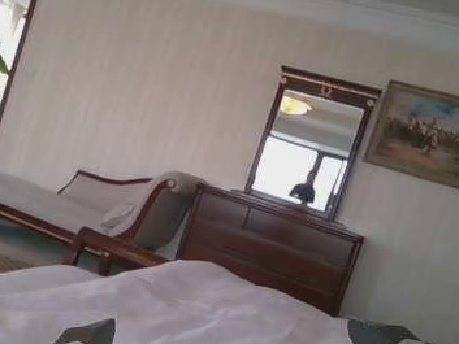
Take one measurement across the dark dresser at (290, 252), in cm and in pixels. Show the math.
Real span ≈ 110.6 cm
Opposite edges: (190, 216), (350, 275)
Span in pixels = √((350 − 190)² + (275 − 216)²) = 171 px
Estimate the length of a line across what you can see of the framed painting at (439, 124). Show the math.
Real span ≈ 58.8 cm
Opposite edges: (423, 178), (448, 95)
Span in pixels = √((448 − 423)² + (178 − 95)²) = 87 px
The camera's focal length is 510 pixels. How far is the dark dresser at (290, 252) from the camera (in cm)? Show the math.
Distance from the camera = focal length × real span / span in pixels = 510 × 110.6 / 171 = 329.9 cm
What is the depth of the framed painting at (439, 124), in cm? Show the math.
Distance from the camera = focal length × real span / span in pixels = 510 × 58.8 / 87 = 344.7 cm
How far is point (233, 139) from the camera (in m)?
3.88
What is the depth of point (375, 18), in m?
3.61
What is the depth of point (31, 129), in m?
4.38
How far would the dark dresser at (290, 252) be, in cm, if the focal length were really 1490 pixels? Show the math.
Distance from the camera = focal length × real span / span in pixels = 1490 × 110.6 / 171 = 963.7 cm
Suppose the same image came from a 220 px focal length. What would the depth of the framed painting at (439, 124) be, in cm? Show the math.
Distance from the camera = focal length × real span / span in pixels = 220 × 58.8 / 87 = 148.7 cm
